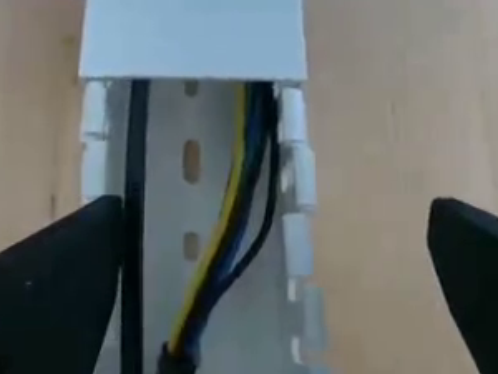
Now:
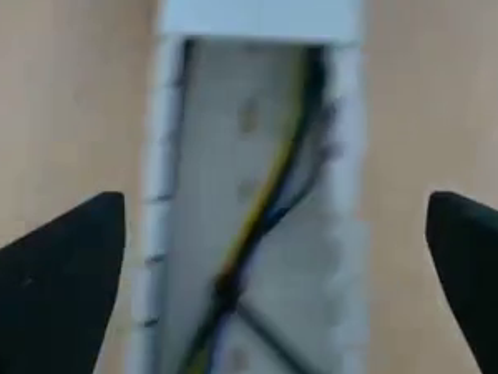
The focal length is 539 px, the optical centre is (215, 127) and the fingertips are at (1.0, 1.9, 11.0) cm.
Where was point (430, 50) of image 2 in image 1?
[372, 80]
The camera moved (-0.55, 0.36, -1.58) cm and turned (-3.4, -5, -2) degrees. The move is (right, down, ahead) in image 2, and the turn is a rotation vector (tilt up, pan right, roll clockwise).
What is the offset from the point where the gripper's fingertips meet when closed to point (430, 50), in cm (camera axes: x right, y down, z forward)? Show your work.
Same point in image 1: (372, 80)
Lens distortion: small
Without the rotation = (372, 80) rotated by (3.4, 5, 2) degrees = (428, 52)
Shift in x = 428 - 430 = -2 px, too small to triangulate
Depth: about 18.0 cm
Right of the camera = (x - centre x) * depth / focal length = (430 - 215) * 18.0 / 539 = 7.2 cm
Down from the camera = (y - centre y) * depth / focal length = (50 - 127) * 18.0 / 539 = -2.6 cm
Offset = (right, down, depth) - fingertips = (7.2, -2.6, 18.0) - (1.0, 1.9, 11.0) = (6.2, -4.5, 7.0) cm
Is that point where the fingertips would close? no
